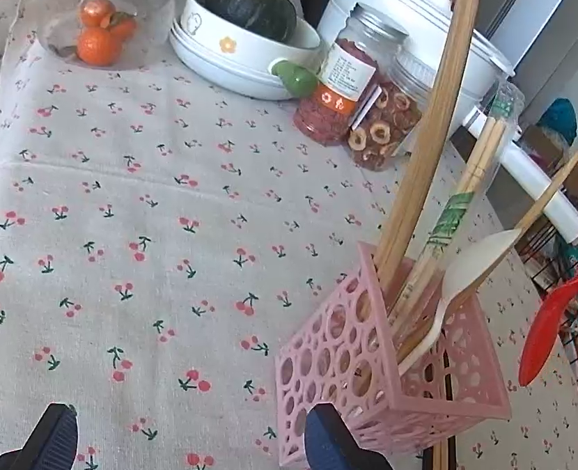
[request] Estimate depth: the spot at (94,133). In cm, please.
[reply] Relative to the camera, the spot at (94,133) sits at a depth of 29.7 centimetres.
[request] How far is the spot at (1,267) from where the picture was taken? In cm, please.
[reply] Seen from the camera, the spot at (1,267) lies at a depth of 19.7 centimetres.
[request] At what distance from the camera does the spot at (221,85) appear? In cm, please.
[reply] From the lens, the spot at (221,85) is about 41.6 centimetres away.
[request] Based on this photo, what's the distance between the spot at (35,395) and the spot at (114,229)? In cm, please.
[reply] The spot at (35,395) and the spot at (114,229) sit about 11.6 centimetres from each other.
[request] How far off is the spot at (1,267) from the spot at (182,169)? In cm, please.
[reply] The real-world distance between the spot at (182,169) and the spot at (1,267) is approximately 15.5 centimetres.
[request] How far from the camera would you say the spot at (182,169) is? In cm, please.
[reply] From where the picture was taken, the spot at (182,169) is about 31.4 centimetres away.
